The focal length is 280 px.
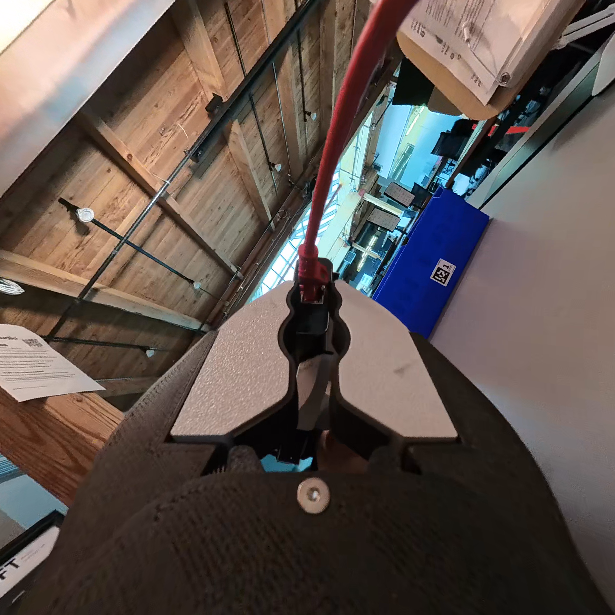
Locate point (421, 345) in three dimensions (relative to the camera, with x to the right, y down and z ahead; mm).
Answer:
(37, 12, 89)

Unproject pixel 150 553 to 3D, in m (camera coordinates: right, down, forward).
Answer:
(-0.024, 0.038, 0.045)

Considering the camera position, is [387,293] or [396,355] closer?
[396,355]

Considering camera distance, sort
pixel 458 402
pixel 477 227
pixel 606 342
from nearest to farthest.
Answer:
1. pixel 458 402
2. pixel 606 342
3. pixel 477 227

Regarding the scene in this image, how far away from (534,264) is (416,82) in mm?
1967

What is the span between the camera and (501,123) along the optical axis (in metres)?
1.63

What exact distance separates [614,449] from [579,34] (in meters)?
0.46

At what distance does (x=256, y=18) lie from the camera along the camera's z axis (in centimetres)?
313.8

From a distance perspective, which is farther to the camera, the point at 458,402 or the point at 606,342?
the point at 606,342

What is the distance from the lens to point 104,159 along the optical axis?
99.69 inches

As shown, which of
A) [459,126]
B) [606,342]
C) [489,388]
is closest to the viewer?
[606,342]

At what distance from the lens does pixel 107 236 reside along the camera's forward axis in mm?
2976

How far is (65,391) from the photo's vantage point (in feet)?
2.85

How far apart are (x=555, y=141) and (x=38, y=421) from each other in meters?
1.25

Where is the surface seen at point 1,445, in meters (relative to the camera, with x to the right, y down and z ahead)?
(-0.813, 0.365, 0.770)

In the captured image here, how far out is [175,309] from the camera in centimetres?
474.1

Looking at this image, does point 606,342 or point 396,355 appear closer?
point 396,355

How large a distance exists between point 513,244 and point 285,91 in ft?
16.17

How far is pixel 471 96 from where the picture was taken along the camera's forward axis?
37.4 centimetres

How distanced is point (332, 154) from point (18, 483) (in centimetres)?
439.7

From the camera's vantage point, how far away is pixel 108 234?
9.768 ft

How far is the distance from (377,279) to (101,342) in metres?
4.06

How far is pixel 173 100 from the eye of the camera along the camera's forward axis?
2.79 meters
